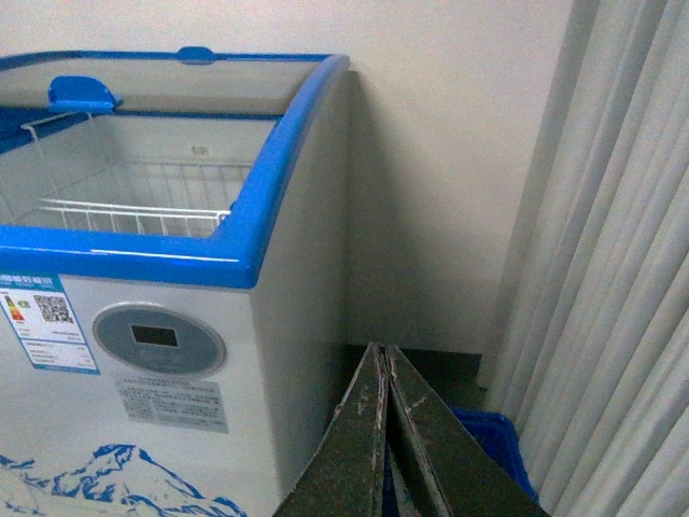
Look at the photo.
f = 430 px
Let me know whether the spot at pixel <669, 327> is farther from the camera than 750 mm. no
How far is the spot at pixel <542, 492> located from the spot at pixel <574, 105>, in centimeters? roughly 60.0 cm
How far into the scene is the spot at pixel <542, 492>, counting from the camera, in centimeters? roughly 67.7 cm
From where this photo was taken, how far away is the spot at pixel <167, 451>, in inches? roughly 17.2 in
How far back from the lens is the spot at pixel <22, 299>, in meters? roughly 0.350 m
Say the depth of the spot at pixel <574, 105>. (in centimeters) roughly 62.0 cm
